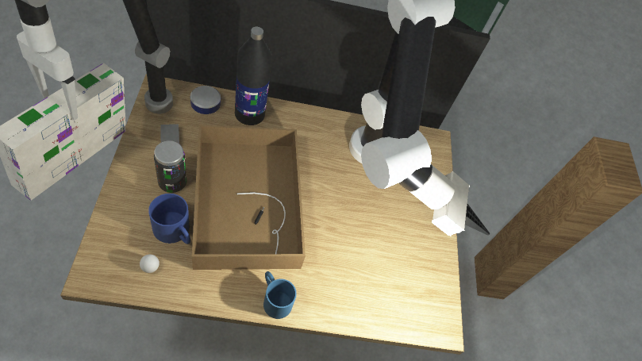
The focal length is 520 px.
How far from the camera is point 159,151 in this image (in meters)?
1.245

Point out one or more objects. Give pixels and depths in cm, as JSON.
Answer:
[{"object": "jar", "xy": [170, 166], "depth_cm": 124.7}, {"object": "box", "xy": [59, 137], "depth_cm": 110.6}, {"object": "can", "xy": [205, 100], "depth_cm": 148.5}]

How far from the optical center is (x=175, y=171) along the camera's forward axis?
126.8cm

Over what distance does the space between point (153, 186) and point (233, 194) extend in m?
0.204

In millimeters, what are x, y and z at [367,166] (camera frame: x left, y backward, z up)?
(-97, -1083, 30)

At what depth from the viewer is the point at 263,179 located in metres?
1.411

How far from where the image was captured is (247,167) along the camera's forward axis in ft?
4.675

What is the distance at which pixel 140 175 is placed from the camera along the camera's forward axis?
1.357 meters

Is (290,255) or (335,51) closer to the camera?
(290,255)

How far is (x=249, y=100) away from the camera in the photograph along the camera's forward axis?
1418mm

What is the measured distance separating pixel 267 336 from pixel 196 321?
28.6 cm

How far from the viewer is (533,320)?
229.5 cm

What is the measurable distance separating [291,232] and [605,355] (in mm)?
1736

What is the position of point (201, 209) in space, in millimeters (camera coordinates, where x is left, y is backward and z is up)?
(303, -1330, -75)

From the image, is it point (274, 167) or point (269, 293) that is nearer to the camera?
point (269, 293)

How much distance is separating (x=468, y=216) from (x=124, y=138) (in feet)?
3.002

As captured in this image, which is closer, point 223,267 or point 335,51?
point 223,267

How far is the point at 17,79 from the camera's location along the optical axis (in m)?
2.524
